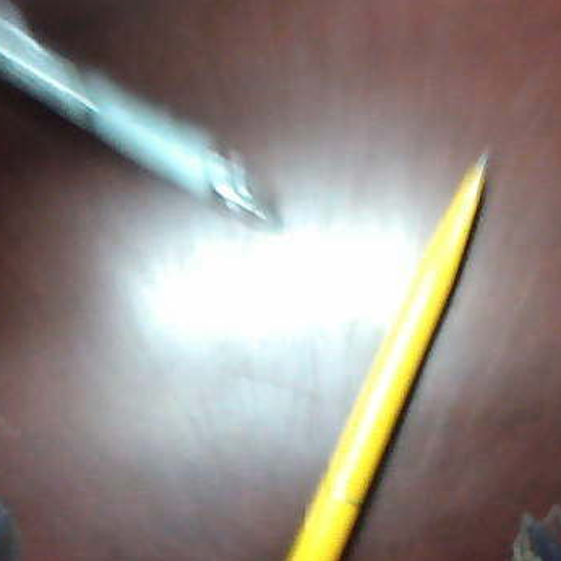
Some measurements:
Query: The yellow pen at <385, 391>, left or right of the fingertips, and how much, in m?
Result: 0.020 metres right
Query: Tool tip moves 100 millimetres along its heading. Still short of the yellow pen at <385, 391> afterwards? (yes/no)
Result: no
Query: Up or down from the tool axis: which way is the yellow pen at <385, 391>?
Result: down
